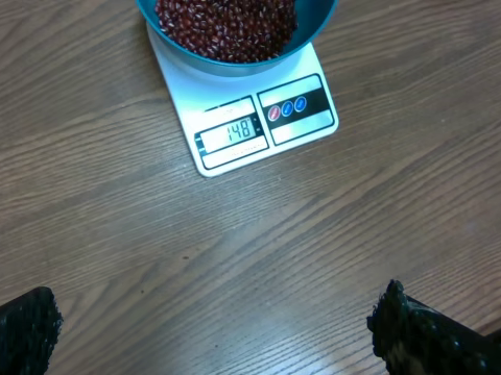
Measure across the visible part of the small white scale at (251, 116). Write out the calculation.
Actual span ≈ 15.1 cm
Opposite edges: (174, 104), (315, 53)
Span in pixels = √((315 − 174)² + (104 − 53)²) = 150 px
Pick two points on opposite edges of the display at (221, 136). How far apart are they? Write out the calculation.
Actual span ≈ 5.2 cm
Opposite edges: (204, 143), (253, 126)
Span in pixels = √((253 − 204)² + (143 − 126)²) = 52 px
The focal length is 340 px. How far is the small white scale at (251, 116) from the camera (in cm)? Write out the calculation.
Distance from the camera = focal length × actual span / span in pixels = 340 × 15.1 / 150 = 34.2 cm
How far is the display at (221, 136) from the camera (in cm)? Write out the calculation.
Distance from the camera = focal length × actual span / span in pixels = 340 × 5.2 / 52 = 34.0 cm
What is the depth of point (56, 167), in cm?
33.5
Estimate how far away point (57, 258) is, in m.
0.327
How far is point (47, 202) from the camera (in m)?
0.331
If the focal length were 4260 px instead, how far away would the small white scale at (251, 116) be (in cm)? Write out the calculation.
Distance from the camera = focal length × actual span / span in pixels = 4260 × 15.1 / 150 = 428.8 cm
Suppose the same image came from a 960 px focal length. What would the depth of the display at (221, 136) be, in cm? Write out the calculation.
Distance from the camera = focal length × actual span / span in pixels = 960 × 5.2 / 52 = 96.0 cm
